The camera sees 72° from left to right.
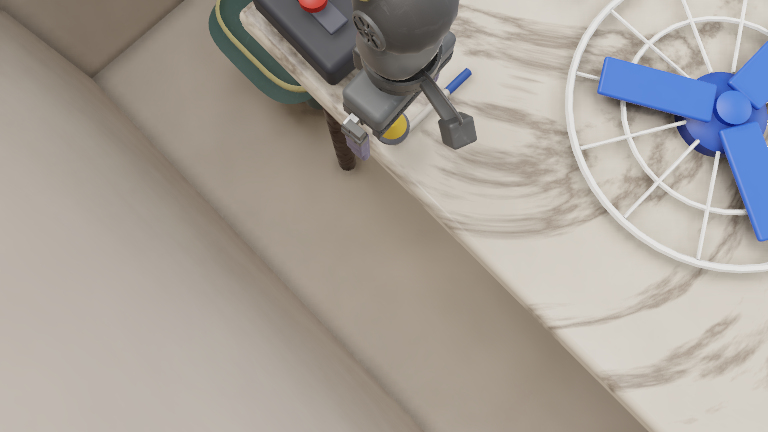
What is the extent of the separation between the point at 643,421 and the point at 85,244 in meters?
0.64

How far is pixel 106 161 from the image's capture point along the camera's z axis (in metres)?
0.79

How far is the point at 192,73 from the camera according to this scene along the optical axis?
1.50 metres

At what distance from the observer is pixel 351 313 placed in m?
1.40

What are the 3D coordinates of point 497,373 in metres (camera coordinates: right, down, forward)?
(0.296, 0.410, 1.375)

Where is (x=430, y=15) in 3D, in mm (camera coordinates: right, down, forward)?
(31, -132, 347)

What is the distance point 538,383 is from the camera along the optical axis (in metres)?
1.37

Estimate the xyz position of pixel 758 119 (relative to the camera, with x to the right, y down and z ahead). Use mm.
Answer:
(473, -122, 666)

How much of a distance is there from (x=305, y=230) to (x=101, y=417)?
1.15 m

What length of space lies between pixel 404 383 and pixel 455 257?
356 millimetres

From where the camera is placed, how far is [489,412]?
4.460 feet

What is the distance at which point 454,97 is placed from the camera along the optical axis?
0.69 metres

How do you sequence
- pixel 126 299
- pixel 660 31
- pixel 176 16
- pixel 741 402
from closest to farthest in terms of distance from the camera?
1. pixel 126 299
2. pixel 741 402
3. pixel 660 31
4. pixel 176 16

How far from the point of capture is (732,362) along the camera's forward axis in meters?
0.64

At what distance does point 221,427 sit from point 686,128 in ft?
2.09

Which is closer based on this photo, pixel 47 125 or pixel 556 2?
pixel 47 125

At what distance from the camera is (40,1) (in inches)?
46.85

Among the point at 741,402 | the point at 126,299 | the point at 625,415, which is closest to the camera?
the point at 126,299

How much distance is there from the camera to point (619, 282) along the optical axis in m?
0.66

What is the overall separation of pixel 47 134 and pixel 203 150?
83.5 cm

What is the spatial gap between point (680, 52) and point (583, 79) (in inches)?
5.45

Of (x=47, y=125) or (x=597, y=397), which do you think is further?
(x=597, y=397)

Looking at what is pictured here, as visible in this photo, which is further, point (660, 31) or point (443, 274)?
point (443, 274)
